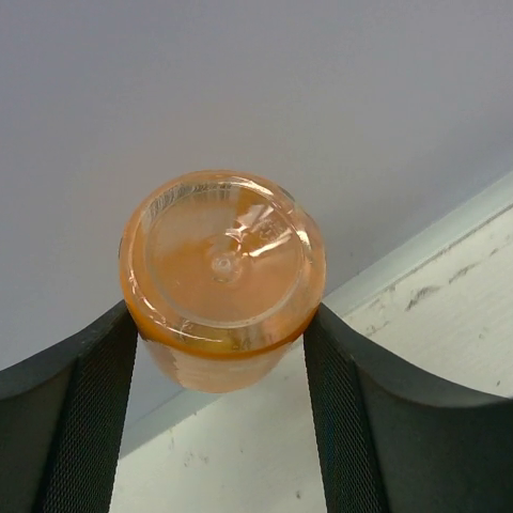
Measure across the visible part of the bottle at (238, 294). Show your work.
Physical span ≈ 6.0 cm
Opposite edges: (144, 200), (289, 346)
Span in pixels = √((289 − 144)² + (346 − 200)²) = 206 px
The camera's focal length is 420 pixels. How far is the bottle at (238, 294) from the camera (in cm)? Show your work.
Depth = focal length × physical span / span in pixels = 420 × 6.0 / 206 = 12.2 cm
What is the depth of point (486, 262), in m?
0.219
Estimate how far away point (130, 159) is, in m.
0.182
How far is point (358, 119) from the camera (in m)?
0.202
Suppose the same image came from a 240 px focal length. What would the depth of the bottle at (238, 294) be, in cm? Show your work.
Depth = focal length × physical span / span in pixels = 240 × 6.0 / 206 = 7.0 cm
